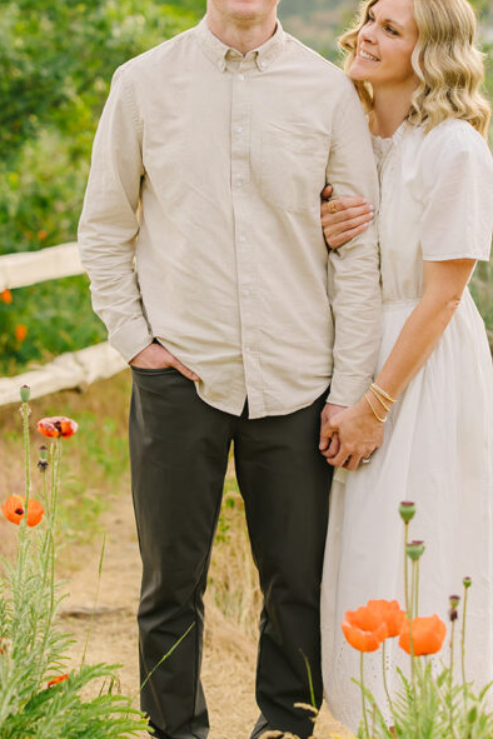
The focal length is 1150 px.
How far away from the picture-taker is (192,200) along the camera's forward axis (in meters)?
2.74

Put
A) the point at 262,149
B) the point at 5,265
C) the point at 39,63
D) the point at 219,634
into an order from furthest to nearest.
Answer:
the point at 39,63 → the point at 5,265 → the point at 219,634 → the point at 262,149

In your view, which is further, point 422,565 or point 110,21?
point 110,21

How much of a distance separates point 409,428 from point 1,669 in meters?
1.14

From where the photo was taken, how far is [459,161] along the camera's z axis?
2.66 m

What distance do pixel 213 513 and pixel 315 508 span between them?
0.85ft

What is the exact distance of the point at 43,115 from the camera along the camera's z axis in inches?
254

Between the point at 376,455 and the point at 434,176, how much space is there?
0.69 meters

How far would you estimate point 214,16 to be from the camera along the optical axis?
2724 millimetres

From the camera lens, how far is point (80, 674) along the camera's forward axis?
2.32 meters

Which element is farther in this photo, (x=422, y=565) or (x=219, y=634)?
(x=219, y=634)

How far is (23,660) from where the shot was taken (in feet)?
7.20

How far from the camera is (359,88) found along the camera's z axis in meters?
2.96

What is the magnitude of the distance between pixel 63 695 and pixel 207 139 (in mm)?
1292

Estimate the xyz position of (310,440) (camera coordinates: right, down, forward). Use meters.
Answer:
(0.16, 0.17, 2.85)

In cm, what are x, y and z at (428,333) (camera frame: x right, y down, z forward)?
(43, -9, 272)

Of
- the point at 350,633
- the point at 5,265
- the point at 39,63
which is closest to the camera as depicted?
the point at 350,633

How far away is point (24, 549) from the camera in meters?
2.28

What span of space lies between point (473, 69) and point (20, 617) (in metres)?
1.65

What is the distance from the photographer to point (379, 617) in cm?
197

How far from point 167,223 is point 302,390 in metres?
0.53

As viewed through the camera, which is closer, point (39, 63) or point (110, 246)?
point (110, 246)

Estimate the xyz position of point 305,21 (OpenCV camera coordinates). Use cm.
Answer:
(275, -1603, 5182)
